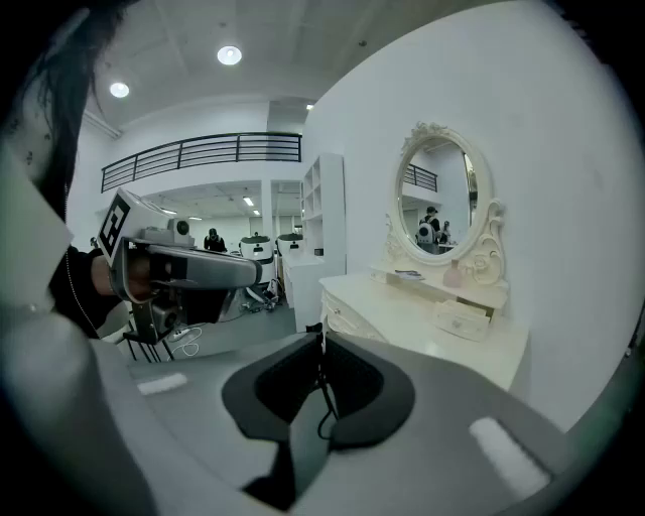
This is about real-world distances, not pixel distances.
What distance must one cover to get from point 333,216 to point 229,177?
117.58 inches

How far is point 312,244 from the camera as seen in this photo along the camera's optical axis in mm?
2122

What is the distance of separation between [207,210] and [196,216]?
67.8 cm

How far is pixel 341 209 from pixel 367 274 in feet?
2.621

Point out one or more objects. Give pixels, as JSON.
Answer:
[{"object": "oval mirror", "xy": [436, 206]}]

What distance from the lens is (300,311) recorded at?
1526 mm

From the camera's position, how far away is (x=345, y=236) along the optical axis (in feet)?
5.198

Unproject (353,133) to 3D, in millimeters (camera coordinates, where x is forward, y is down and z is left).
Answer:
(1205, -1160, -286)

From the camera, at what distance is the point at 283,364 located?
0.067m

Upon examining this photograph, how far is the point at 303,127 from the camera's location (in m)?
3.068

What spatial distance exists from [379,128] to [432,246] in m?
0.894

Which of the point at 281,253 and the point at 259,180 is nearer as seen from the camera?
the point at 281,253

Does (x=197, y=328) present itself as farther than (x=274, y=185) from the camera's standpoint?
No

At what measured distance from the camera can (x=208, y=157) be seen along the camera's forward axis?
9.036ft

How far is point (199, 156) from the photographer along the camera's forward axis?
8.811ft

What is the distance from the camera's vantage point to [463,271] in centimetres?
49.6

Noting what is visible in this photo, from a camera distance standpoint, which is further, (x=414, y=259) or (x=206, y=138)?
(x=206, y=138)

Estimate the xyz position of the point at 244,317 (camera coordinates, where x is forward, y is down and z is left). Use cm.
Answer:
(183.4, 84.0, 105.8)
